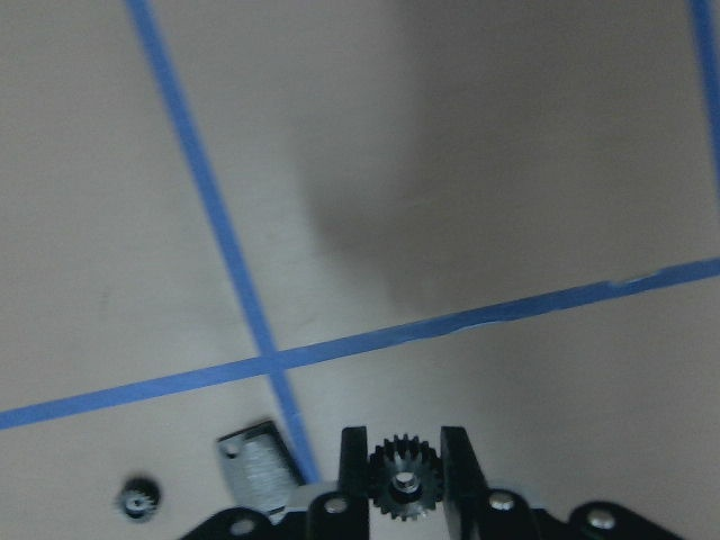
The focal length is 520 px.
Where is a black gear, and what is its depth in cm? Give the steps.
Pixel: (406, 477)
Edge pixels: (404, 436), (407, 518)
Apparent size = sqrt((407 - 404)^2 + (518 - 436)^2) = 82 px
Physical size ≈ 2.1 cm
Depth = focal length * physical size / apparent size = 520 * 2.1 / 82 = 13.3 cm
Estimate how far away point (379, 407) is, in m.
0.275
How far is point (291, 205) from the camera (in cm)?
25.1
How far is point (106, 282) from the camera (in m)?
0.260
